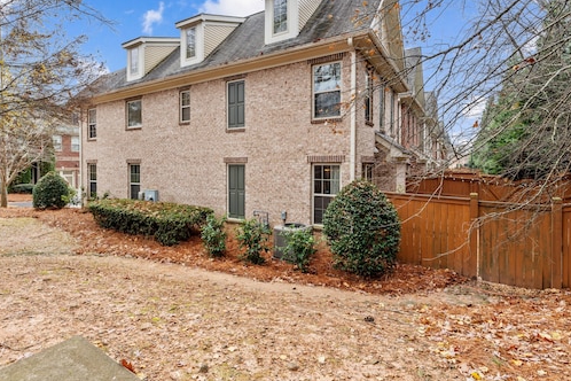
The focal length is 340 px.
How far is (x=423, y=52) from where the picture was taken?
13.0ft

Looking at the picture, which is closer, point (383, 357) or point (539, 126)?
point (383, 357)

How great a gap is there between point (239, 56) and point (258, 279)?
24.3 ft

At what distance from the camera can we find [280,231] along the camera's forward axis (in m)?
9.15

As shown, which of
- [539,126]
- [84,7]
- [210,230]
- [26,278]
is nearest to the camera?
[84,7]

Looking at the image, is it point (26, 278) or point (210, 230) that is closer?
point (26, 278)

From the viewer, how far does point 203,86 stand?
462 inches

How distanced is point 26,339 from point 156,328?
132 cm

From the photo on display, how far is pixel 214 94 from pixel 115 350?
953cm

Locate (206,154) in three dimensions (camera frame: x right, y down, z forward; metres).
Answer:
(-2.85, -1.32, 11.82)

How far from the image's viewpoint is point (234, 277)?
25.0 feet

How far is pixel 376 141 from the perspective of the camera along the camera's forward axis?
35.1 ft

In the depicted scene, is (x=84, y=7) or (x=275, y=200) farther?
(x=275, y=200)

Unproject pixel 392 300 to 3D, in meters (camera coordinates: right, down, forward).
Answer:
(1.93, 1.98, 6.40)

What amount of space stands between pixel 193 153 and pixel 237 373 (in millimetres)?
10069

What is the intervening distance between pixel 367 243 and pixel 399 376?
13.9ft

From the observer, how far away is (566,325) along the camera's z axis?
4604 millimetres

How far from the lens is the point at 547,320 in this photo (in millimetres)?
4841

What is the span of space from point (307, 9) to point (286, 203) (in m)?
6.23

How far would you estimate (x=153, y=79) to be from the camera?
13.2 meters

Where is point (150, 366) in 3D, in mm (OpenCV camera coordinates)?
(-1259, 1627, 3134)

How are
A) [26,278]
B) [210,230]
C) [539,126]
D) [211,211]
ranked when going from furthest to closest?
[211,211] > [210,230] > [26,278] > [539,126]

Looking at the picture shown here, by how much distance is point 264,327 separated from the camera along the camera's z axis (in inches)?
163
